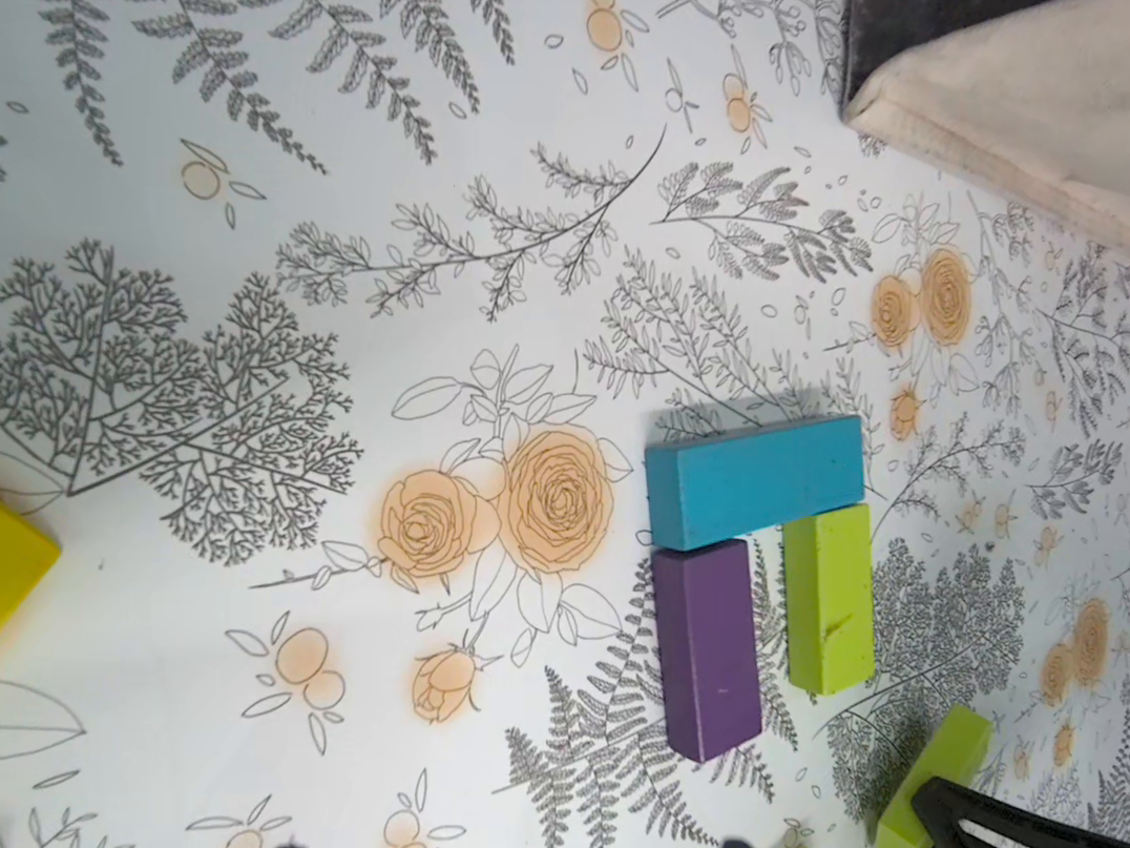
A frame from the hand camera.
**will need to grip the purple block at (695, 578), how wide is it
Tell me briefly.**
Just about 3.2 cm.

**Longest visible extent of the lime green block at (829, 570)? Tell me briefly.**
Somewhere around 5.9 cm.

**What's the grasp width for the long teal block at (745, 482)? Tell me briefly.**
Around 2.9 cm across.

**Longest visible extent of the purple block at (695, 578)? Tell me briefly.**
Best guess, 6.0 cm.

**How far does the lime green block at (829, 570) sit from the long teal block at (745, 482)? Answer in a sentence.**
I get 5.2 cm.

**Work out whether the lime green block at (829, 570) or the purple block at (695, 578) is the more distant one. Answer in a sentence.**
The lime green block is deeper.

